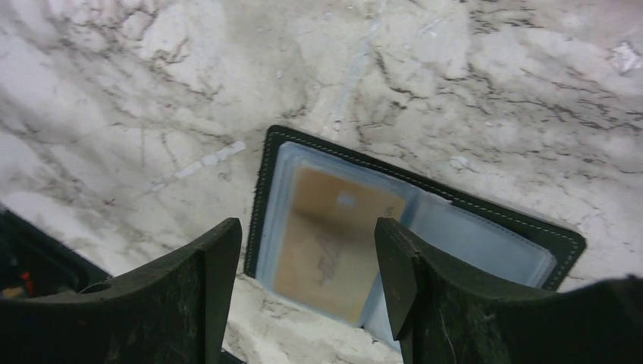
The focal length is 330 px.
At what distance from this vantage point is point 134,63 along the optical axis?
7.89 inches

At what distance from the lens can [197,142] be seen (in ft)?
0.67

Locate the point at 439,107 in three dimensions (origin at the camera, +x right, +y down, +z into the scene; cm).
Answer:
(5.2, -3.5, 14.8)

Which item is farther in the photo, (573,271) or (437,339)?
(573,271)

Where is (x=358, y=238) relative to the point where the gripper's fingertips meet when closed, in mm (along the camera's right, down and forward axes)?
(24, 10, 20)

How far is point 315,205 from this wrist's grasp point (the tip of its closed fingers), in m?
0.02

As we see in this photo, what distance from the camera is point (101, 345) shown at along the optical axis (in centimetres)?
5.5

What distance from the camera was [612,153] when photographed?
13.0 centimetres

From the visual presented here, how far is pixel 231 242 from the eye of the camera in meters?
0.13

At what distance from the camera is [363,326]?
0.20 meters

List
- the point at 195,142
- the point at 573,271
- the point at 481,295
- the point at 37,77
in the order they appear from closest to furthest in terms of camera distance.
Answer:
1. the point at 481,295
2. the point at 573,271
3. the point at 195,142
4. the point at 37,77

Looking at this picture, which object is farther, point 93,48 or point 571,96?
point 93,48

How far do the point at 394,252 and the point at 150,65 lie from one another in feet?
0.59

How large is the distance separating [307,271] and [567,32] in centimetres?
16.0

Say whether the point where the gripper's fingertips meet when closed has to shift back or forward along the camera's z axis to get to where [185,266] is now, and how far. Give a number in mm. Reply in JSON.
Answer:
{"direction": "back", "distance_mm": 60}

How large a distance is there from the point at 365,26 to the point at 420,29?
0.080 feet

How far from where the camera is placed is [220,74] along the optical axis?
182 mm

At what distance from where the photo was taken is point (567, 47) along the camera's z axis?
0.12 meters

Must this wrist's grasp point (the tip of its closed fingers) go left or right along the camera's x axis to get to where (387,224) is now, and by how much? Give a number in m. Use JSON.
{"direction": "right", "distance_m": 0.032}

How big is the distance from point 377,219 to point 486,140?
60mm

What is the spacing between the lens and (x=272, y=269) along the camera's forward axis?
0.638ft

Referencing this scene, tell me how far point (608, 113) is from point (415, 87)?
74mm

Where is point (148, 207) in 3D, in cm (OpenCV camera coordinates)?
(-12.9, 1.7, 23.9)

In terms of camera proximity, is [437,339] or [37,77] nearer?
[437,339]

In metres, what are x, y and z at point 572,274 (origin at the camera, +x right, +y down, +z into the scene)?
(0.115, 0.042, 0.150)

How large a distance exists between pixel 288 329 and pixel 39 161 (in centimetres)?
24.7

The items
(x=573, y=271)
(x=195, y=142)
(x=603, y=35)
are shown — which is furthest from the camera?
(x=195, y=142)
